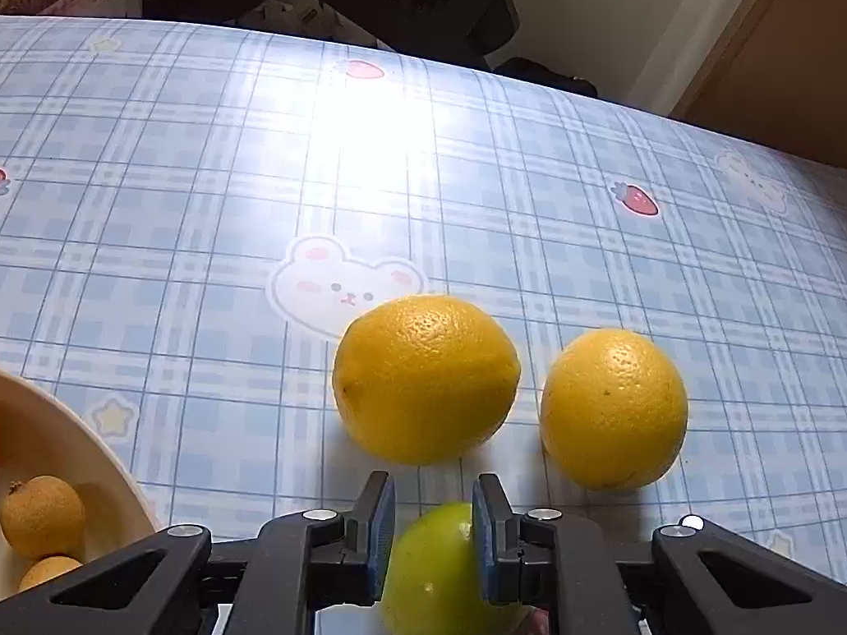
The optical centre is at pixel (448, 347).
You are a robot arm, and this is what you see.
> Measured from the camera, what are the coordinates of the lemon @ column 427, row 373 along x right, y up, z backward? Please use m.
-0.004, -0.006, -0.177
